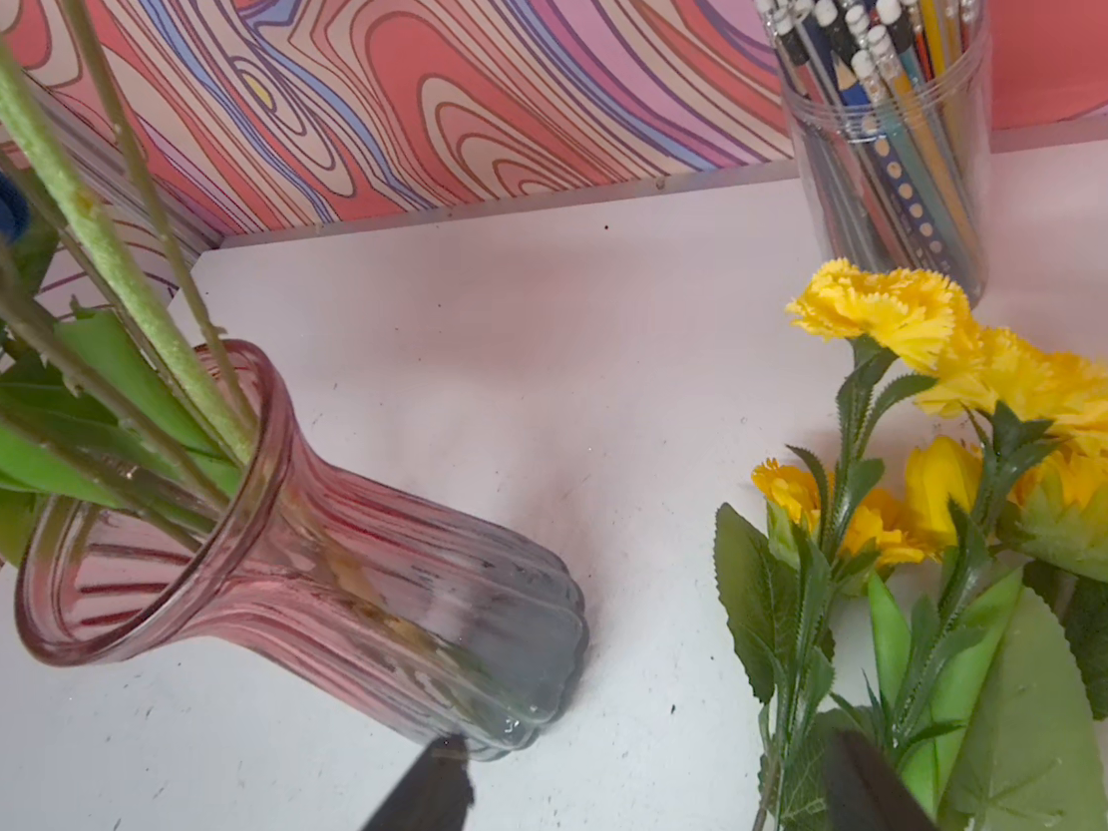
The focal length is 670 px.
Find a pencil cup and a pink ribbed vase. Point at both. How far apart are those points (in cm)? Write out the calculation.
Pencil cup: pixel (893, 158), depth: about 28.3 cm
Pink ribbed vase: pixel (407, 603), depth: about 26.6 cm
Offset across the image: about 26.2 cm
Depth offset = 28.3 - 26.6 = 1.7 cm
Straight-line distance = sqrt(offset across the image^2 + depth offset^2) = sqrt(26.2^2 + 1.7^2) = 26.3 cm
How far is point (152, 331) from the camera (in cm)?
17.4
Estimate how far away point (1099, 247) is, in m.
0.358
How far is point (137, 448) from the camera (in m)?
0.223
